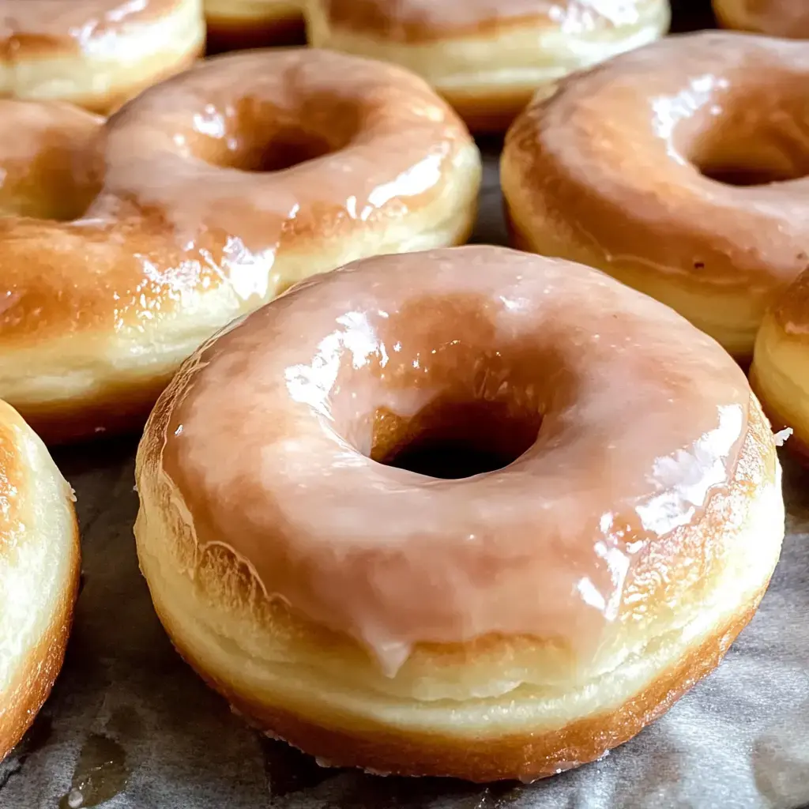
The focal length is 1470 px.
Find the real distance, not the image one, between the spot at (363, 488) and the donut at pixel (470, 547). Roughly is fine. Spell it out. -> two centimetres
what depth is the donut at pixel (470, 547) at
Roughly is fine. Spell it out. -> twenty centimetres
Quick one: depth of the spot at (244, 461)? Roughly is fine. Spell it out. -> twenty-one centimetres
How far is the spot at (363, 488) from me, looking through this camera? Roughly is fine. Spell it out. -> twenty-one centimetres
